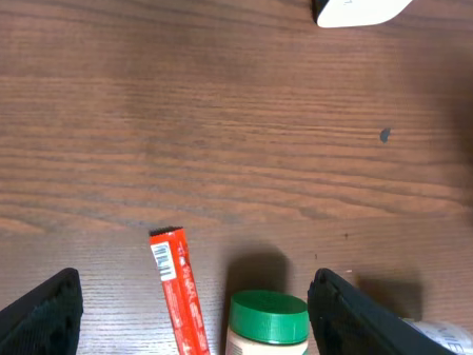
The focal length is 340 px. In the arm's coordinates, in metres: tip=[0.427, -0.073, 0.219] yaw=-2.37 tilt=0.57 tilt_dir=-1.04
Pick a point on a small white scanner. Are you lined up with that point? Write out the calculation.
Small white scanner: at (358, 0)
Spot straight below the gripper: (156, 224)
Gap right in the image ≈ 0.175 m
Gap up in the image ≈ 0.203 m
Image right, in the arm's axes = (cos(yaw), sin(yaw)) = (cos(-2.37), sin(-2.37)) = (-0.717, -0.697)
Image up, in the arm's axes = (-sin(yaw), cos(yaw)) = (0.697, -0.717)
Move = gap right × image right + gap up × image up = 0.175 × (-0.717, -0.697) + 0.203 × (0.697, -0.717) = (0.016, -0.268) m
Goal = tip + move = (0.427, -0.073) + (0.016, -0.268) = (0.443, -0.341) m
Distance to move = √(0.016² + (-0.268)²) = 0.268 m
Lined up (within 0.02 m)? 0.268 ≥ 0.02, so no
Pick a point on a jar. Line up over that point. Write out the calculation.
Jar: at (268, 330)
Spot straight below the gripper: (156, 224)
Gap right in the image ≈ 0.085 m
Gap up in the image ≈ -0.077 m
Image right, in the arm's axes = (cos(yaw), sin(yaw)) = (cos(-2.37), sin(-2.37)) = (-0.717, -0.697)
Image up, in the arm's axes = (-sin(yaw), cos(yaw)) = (0.697, -0.717)
Move = gap right × image right + gap up × image up = 0.085 × (-0.717, -0.697) + (-0.077) × (0.697, -0.717) = (-0.115, -0.004) m
Goal = tip + move = (0.427, -0.073) + (-0.115, -0.004) = (0.312, -0.077) m
Distance to move = √((-0.115)² + (-0.004)²) = 0.115 m
Already lined up (within 0.02 m)? 0.115 ≥ 0.02, so no
